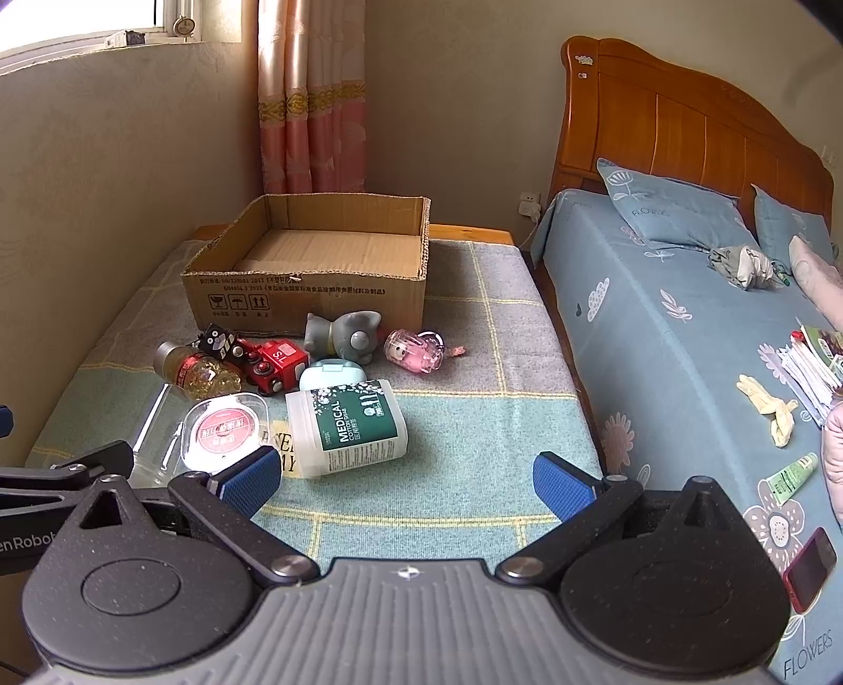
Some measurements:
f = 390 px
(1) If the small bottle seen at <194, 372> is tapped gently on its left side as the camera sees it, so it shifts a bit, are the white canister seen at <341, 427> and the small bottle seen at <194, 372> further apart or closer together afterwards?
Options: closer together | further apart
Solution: closer together
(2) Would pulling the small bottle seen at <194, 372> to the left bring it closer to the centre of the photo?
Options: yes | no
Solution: no
